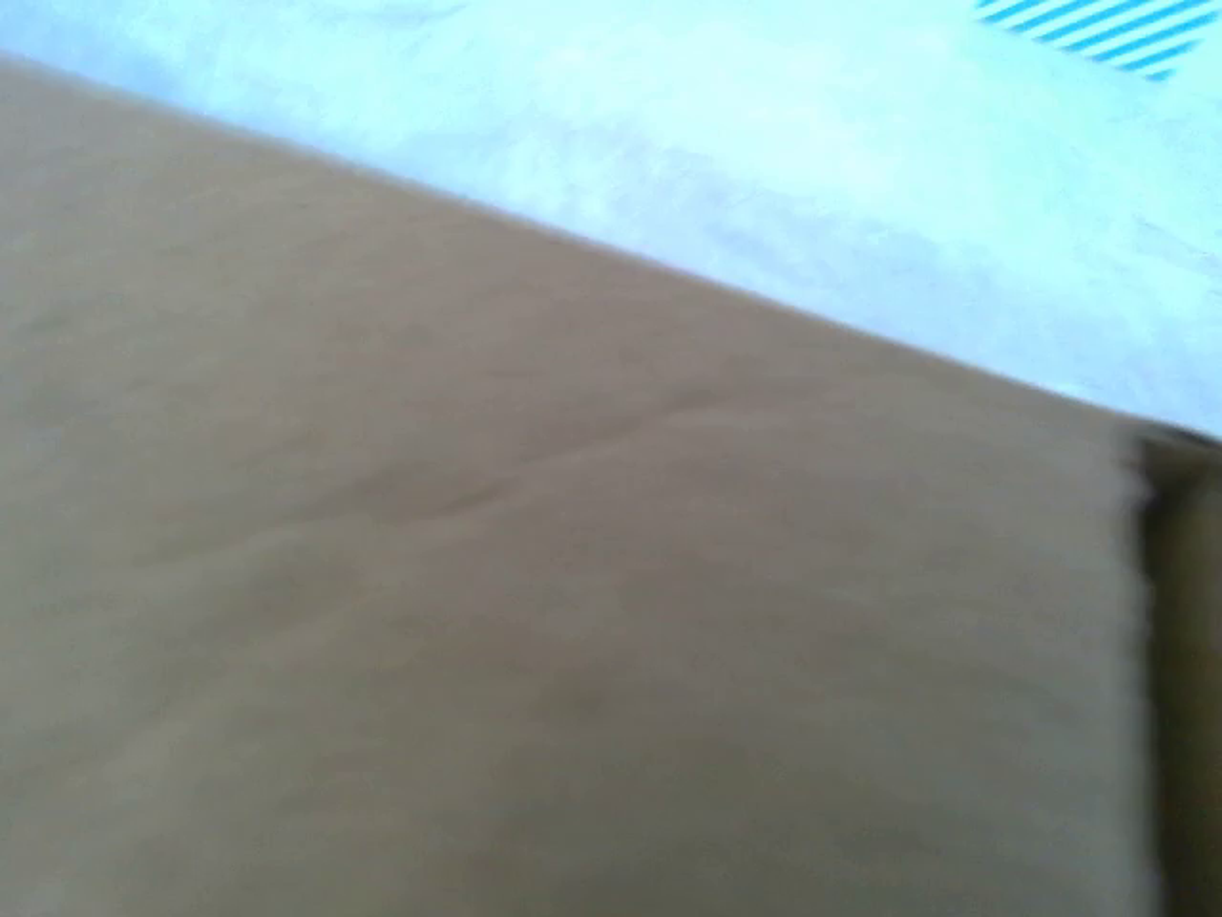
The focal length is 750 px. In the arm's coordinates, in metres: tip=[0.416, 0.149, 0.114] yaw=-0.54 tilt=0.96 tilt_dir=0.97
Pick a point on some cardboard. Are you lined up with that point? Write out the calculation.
Cardboard: at (472, 564)
Spot straight below the gripper: (578, 805)
Offset right in the image ≈ -0.029 m
Offset up in the image ≈ 0.061 m
Image right, in the arm's axes = (cos(yaw), sin(yaw)) = (cos(-0.54), sin(-0.54)) = (0.858, -0.514)
Image up, in the arm's axes = (-sin(yaw), cos(yaw)) = (0.514, 0.858)
Move = offset right * image right + offset up * image up = -0.029 * (0.858, -0.514) + 0.061 * (0.514, 0.858) = (0.006, 0.067) m
New position = tip + move = (0.416, 0.149) + (0.006, 0.067) = (0.422, 0.216) m
Length of the move = sqrt(0.006^2 + 0.067^2) = 0.067 m
Lined up (within 0.02 m)? 0.067 >= 0.02, so no
